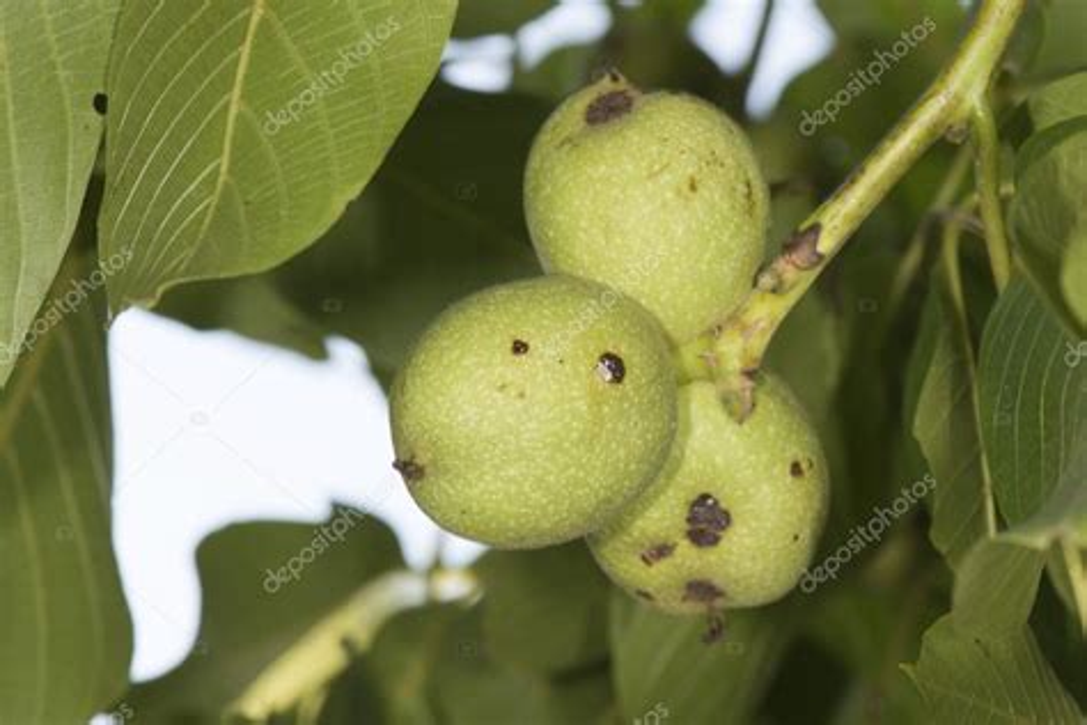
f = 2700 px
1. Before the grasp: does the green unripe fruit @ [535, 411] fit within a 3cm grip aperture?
No
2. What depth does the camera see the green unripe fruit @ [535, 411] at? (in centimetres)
Somewhere near 42.8cm.
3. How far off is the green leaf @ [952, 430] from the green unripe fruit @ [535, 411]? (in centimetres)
I get 10.4cm.
